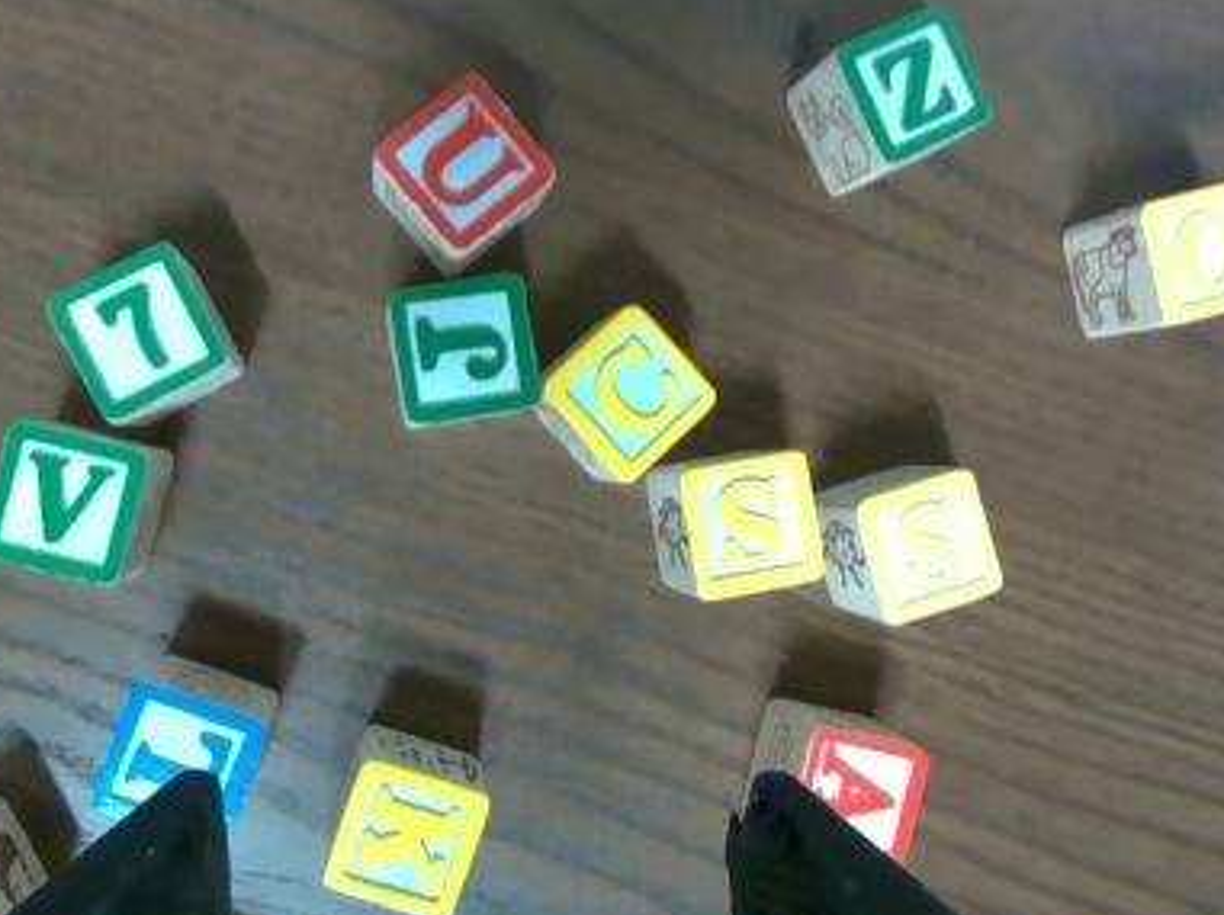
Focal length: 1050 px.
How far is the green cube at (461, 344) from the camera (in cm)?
22.7
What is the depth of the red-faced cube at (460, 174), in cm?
22.9
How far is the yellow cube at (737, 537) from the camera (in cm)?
23.8
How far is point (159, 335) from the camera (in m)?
0.224
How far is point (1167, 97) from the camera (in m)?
0.278
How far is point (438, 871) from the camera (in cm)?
23.1
